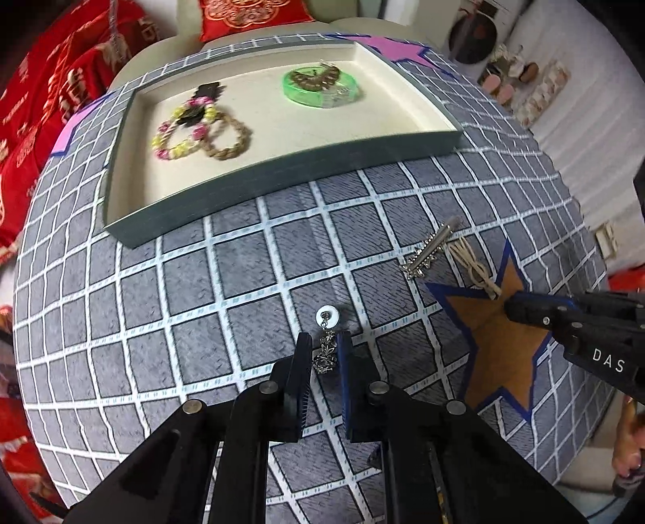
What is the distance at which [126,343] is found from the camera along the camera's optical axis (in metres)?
0.122

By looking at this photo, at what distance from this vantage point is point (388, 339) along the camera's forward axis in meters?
0.143

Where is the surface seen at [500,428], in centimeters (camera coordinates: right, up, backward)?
(13.4, -11.7, -12.8)

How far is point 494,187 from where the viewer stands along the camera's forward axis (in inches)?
7.83

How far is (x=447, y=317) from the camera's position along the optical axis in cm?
15.1

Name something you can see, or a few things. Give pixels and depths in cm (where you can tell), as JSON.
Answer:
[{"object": "braided bracelet", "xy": [231, 139]}, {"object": "silver dangling earring", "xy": [327, 346], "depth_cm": 13.3}, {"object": "green bangle", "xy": [305, 98]}, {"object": "grey tray", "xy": [281, 169], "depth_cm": 14.6}]

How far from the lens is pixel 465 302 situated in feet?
0.512

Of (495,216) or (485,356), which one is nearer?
(485,356)

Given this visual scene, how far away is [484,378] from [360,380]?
0.121m

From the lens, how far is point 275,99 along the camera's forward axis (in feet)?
0.648

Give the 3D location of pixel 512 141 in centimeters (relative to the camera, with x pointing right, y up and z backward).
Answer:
(27.3, 19.6, -24.5)

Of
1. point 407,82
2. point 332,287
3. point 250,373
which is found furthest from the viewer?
point 407,82

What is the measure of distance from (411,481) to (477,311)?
147 millimetres

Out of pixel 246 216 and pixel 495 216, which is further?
pixel 495 216

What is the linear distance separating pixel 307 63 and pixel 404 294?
30.4cm

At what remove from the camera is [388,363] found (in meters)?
0.138

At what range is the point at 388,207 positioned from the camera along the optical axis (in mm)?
172

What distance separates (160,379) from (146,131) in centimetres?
23.7
